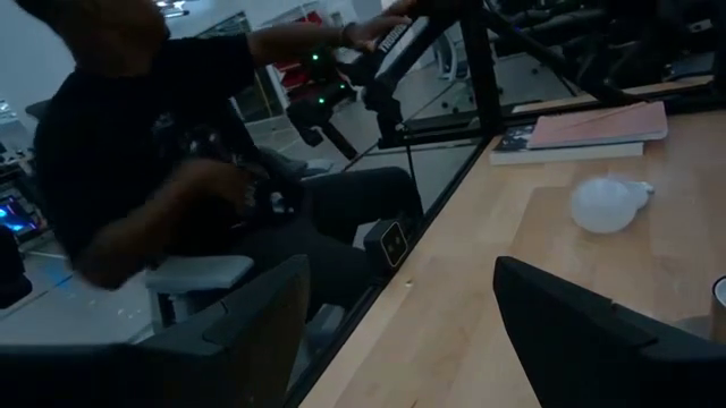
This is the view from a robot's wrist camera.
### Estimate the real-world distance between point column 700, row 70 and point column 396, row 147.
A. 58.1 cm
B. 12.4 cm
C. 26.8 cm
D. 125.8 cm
A.

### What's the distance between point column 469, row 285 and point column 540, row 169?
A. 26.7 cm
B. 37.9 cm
A.

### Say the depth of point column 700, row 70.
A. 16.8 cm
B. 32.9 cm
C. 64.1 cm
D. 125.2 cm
C.

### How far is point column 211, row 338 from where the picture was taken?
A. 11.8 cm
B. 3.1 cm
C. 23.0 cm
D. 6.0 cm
D.

